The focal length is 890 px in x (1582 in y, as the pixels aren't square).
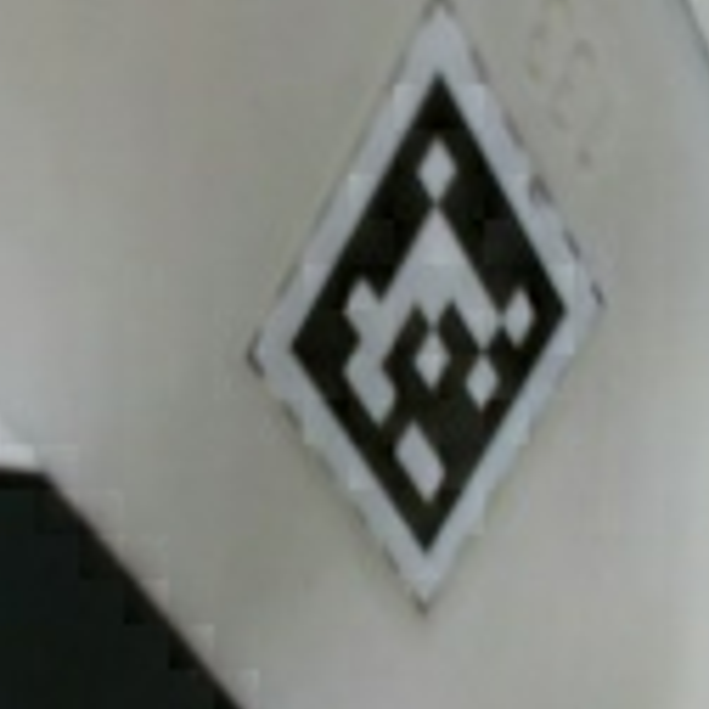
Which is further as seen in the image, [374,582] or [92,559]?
[92,559]

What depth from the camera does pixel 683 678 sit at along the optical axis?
0.333 ft

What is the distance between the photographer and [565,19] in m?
0.081

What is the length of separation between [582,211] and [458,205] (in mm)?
12

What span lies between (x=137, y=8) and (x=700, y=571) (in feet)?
0.224

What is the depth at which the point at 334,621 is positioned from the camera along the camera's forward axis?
0.298 feet

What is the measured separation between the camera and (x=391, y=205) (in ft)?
0.269

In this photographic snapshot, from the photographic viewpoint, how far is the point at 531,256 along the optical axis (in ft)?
0.282

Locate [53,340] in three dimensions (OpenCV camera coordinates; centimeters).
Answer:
(-2.7, -0.1, 7.9)

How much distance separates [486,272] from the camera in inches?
3.36

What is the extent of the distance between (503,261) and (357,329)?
1.5cm

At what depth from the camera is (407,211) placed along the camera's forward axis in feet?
0.270

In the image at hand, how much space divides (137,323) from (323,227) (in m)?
0.017

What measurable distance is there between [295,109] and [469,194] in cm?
1.7

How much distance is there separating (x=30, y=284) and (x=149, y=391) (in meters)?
0.011

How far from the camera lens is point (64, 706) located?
0.918ft

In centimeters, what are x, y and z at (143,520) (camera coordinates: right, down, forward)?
(-2.0, 0.9, 8.4)

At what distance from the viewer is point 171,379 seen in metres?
0.082

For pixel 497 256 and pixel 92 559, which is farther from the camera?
pixel 92 559

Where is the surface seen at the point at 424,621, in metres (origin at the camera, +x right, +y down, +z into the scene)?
(0.007, 0.016, 0.093)
